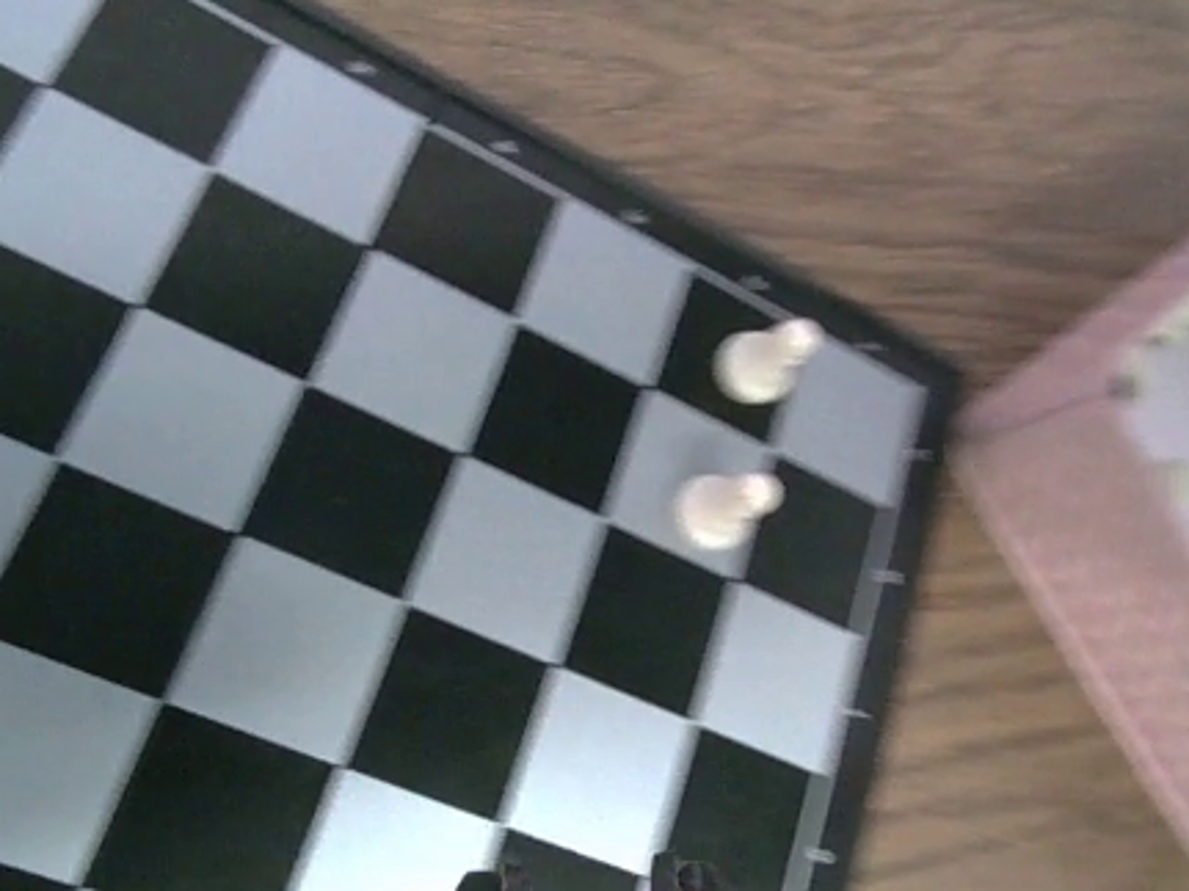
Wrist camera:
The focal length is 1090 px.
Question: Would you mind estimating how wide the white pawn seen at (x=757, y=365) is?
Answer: 1.5 cm

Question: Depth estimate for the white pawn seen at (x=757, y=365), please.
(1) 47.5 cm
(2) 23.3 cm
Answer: (2) 23.3 cm

